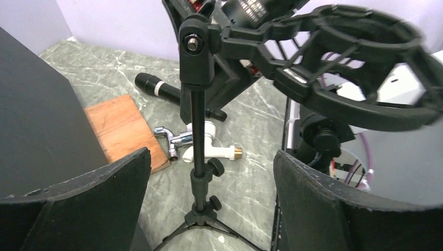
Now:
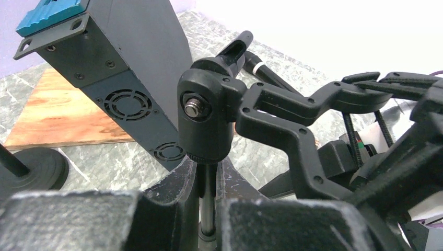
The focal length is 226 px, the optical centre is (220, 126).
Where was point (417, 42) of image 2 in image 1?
hidden
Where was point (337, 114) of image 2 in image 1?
[251, 111]
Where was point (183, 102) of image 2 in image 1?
moved
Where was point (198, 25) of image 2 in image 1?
[80, 55]
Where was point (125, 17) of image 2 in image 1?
out of view
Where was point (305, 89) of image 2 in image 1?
hidden
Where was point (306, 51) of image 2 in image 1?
hidden
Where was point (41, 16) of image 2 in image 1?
out of view
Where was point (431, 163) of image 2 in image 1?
moved
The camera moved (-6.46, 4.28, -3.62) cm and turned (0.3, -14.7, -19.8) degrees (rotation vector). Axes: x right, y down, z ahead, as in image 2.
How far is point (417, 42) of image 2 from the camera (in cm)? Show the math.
In image 1: hidden, so can't triangulate
Estimated depth ≈ 49.6 cm
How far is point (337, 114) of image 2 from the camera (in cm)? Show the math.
In image 1: (251, 111)
Lens distortion: small
With the camera's turn undone = (251, 111) rotated by (-0.3, 14.7, 19.8) degrees = (316, 134)
Parallax in x = 316 - 337 = -21 px
Pixels from centre = 316 - 220 = 96 px
Depth = (focal length * move right - pixels from centre * move ahead) / parallax = (226 * (-6.46) - 96 * (-3.62)) / (-21) = (-1459.96 - (-347.52)) / (-21) = -1112.44 / (-21) = 53.0 cm
